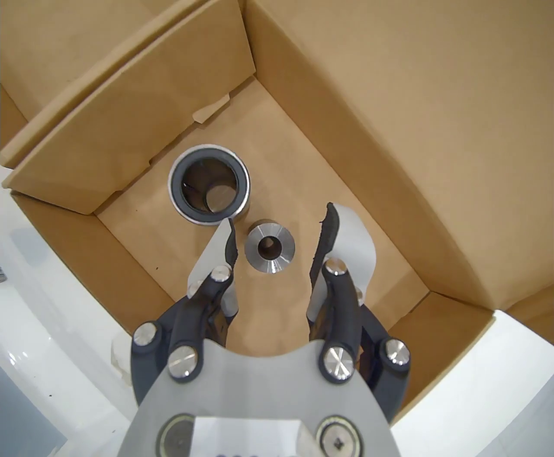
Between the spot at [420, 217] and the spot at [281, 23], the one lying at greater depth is the spot at [420, 217].
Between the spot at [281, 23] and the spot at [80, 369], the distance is 356mm.
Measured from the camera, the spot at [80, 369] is 197mm away.
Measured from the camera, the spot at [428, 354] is 166mm away.
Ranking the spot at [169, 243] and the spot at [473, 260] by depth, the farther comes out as the spot at [169, 243].
